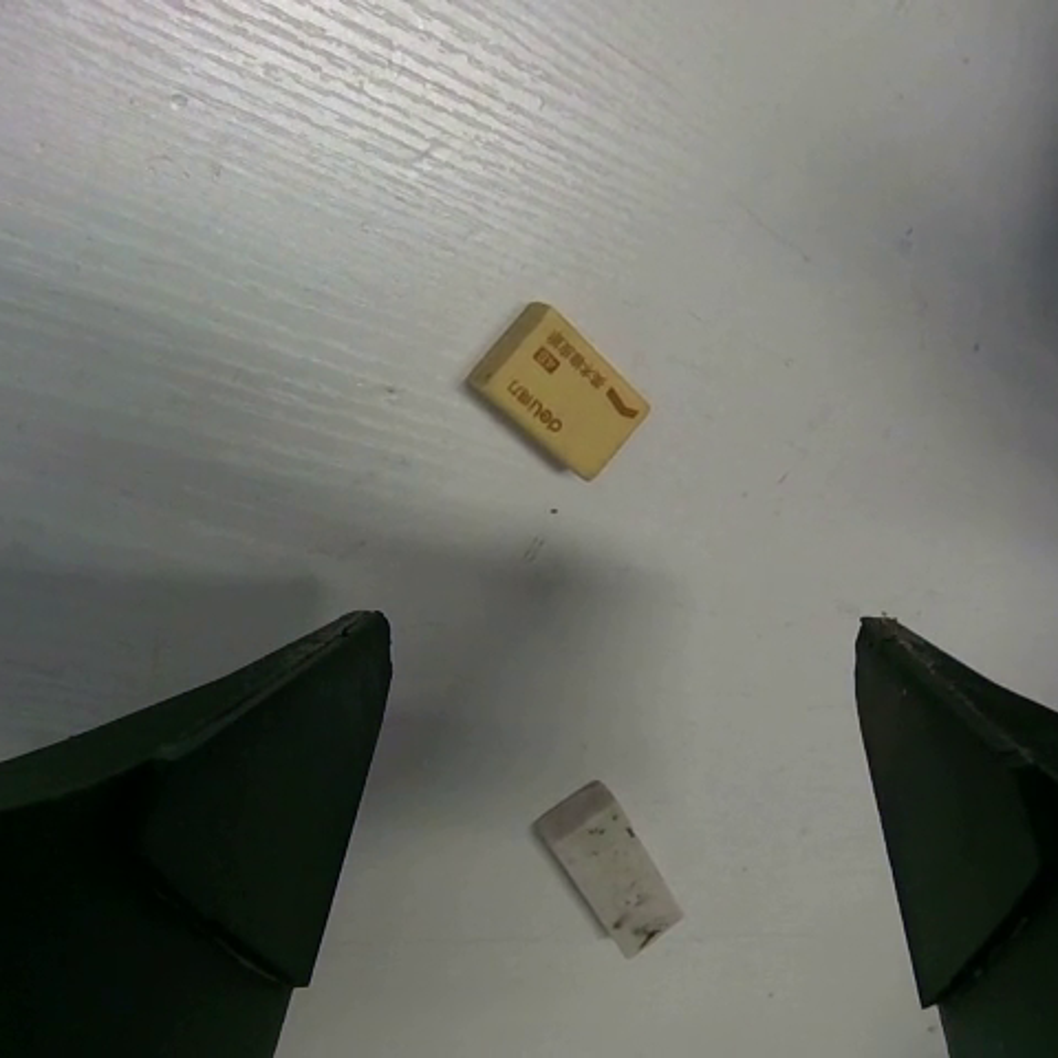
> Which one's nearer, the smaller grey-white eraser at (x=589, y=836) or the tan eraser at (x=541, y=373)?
tan eraser
